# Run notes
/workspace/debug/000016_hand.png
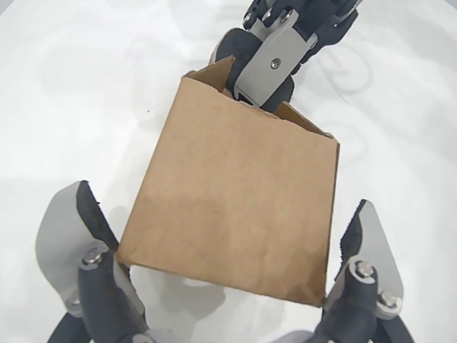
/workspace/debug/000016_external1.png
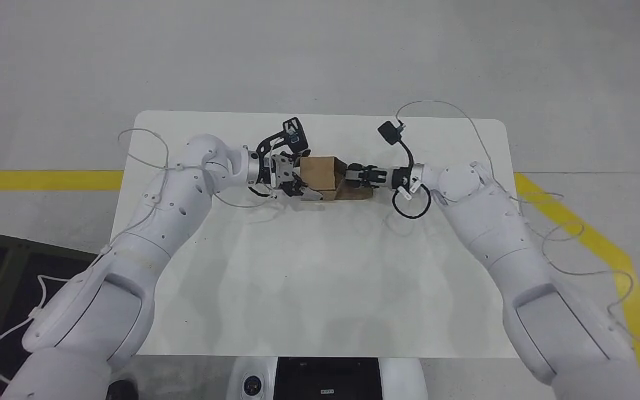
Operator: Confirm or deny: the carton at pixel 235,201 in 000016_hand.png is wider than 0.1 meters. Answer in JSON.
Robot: {"result": false}
